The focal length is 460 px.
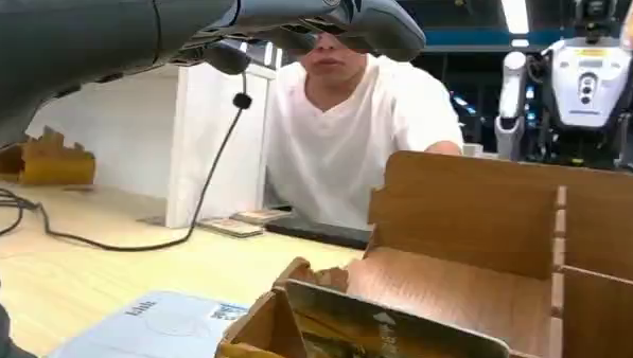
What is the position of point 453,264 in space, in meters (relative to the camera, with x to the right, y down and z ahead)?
(0.078, 0.049, 0.267)

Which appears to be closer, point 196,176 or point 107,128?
point 196,176

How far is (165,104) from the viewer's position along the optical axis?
33.63 inches

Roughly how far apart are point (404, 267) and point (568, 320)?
0.308 ft

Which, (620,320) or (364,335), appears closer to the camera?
(364,335)

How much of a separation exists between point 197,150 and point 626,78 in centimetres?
172.1

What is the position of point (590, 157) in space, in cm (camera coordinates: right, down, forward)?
(111.1, -9.0, 186.4)

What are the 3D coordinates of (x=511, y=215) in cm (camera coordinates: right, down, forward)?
(10.7, 2.0, 25.3)

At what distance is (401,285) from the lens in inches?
9.57

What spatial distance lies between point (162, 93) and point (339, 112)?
13.71 inches

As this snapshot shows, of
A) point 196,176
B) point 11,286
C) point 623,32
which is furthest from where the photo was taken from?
point 623,32

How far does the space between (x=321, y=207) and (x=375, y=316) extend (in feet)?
2.789

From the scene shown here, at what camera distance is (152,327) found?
0.252 metres

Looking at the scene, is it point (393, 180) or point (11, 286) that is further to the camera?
point (11, 286)

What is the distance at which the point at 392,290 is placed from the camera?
23.8 centimetres

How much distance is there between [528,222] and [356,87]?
68.7cm

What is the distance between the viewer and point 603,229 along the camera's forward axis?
0.773ft

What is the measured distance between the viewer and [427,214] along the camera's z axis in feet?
0.892

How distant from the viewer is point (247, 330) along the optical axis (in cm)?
16.7

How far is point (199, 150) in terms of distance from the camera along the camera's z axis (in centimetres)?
62.9

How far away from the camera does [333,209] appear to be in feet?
3.121

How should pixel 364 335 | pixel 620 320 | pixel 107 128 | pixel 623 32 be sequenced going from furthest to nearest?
pixel 623 32 > pixel 107 128 > pixel 620 320 > pixel 364 335

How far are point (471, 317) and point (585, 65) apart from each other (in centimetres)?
186.0
